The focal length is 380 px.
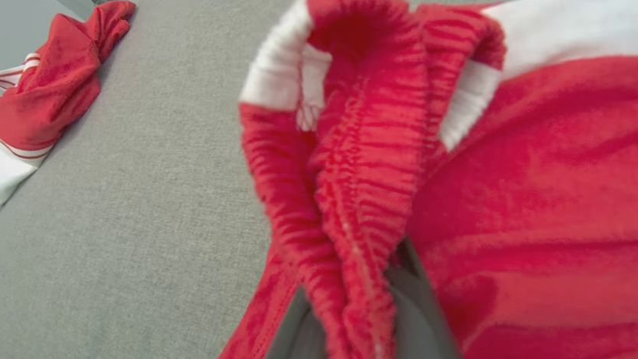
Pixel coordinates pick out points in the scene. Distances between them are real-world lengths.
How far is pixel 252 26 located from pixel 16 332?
0.307 m

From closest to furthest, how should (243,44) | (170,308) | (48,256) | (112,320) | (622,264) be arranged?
1. (622,264)
2. (170,308)
3. (112,320)
4. (243,44)
5. (48,256)

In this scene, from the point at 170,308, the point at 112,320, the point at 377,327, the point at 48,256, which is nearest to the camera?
the point at 377,327

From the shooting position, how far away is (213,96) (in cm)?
28.2

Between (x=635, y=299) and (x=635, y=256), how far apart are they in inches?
0.49

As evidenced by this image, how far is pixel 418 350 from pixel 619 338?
0.080 m

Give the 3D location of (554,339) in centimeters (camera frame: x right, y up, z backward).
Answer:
(7.0, -4.8, -10.6)

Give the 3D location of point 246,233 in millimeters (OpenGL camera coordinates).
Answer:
(-39, -29, -210)

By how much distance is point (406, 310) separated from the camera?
6.9 cm

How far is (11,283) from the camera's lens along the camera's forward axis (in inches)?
13.54

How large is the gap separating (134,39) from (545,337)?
0.455 metres

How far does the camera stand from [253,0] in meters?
0.319

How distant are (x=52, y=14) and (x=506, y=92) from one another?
3.540ft

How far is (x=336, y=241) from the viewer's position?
73mm

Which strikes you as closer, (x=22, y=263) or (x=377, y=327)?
(x=377, y=327)

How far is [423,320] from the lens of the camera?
66 mm

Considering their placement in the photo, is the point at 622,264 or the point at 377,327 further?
the point at 622,264

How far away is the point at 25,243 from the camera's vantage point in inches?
14.06

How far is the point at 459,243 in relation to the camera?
0.124 meters

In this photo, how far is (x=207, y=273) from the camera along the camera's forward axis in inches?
8.44

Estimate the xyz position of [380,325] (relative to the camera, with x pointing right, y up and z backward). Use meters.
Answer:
(0.011, -0.026, -0.066)

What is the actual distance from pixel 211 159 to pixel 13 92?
30.7 centimetres

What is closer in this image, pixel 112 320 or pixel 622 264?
pixel 622 264
